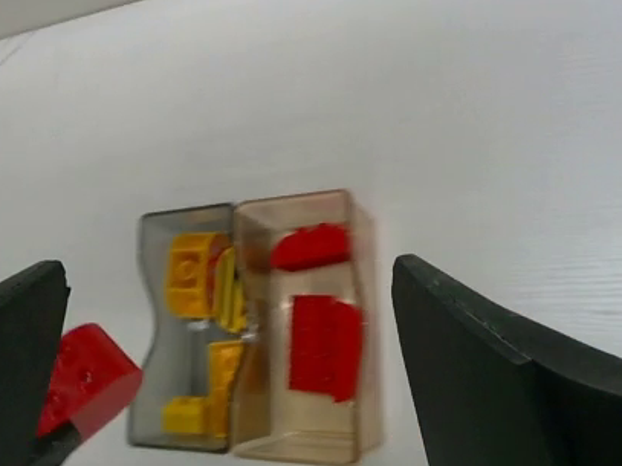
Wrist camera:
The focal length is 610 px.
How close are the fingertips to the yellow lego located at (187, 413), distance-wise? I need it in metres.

0.297 m

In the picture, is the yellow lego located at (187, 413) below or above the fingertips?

below

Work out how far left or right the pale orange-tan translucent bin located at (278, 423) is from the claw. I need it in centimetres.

2.6 cm right

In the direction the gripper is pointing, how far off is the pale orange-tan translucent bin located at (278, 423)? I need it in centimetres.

6.2 cm

